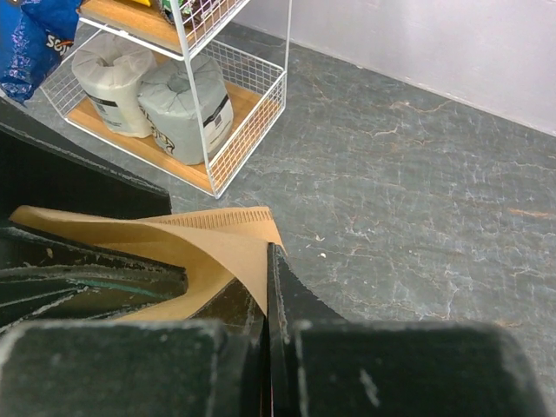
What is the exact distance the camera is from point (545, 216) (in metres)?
0.530

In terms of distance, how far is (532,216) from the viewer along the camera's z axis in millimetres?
530

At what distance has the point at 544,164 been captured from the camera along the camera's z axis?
570 millimetres

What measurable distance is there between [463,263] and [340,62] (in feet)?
1.300

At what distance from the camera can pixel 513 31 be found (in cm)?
50.8

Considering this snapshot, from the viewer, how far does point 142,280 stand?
0.403 ft

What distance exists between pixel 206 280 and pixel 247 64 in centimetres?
59.5

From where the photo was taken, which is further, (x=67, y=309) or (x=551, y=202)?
(x=551, y=202)

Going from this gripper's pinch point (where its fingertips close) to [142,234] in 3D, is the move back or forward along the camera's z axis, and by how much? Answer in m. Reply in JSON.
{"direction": "back", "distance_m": 0.022}

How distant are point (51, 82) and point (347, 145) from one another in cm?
51.7

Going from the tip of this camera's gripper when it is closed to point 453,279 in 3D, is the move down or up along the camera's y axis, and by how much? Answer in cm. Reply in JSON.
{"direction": "down", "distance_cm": 7.4}

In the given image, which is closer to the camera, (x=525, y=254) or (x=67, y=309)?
(x=67, y=309)

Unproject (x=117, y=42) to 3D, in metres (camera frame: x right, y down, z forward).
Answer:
(-0.220, -0.229, 0.508)

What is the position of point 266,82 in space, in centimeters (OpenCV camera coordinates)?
(-2.0, -21.5, 64.0)

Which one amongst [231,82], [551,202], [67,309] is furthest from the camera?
[231,82]

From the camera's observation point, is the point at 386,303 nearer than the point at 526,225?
Yes

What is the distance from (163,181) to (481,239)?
457 millimetres

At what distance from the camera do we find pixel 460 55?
1.866 feet

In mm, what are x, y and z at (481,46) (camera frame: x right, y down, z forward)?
(296, -235, 544)

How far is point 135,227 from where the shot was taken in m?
0.125

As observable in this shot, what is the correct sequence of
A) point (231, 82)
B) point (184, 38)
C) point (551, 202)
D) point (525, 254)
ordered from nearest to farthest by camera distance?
point (184, 38) → point (525, 254) → point (551, 202) → point (231, 82)

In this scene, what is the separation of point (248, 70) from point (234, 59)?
0.124ft

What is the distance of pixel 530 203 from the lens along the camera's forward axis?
1.770 ft

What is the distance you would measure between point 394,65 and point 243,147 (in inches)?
12.04

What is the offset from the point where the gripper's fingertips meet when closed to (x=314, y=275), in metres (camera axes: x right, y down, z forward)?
(0.052, 0.070, 0.339)

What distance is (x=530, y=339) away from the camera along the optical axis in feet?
1.491

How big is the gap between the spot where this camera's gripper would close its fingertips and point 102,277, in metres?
0.061
